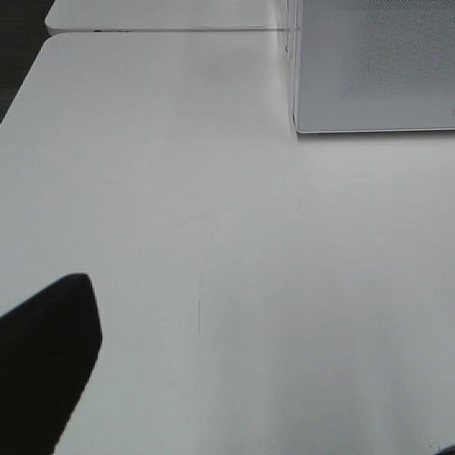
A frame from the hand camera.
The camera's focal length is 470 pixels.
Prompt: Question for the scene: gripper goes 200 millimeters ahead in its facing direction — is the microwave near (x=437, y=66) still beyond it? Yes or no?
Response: yes

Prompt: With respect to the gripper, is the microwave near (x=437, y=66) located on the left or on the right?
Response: right

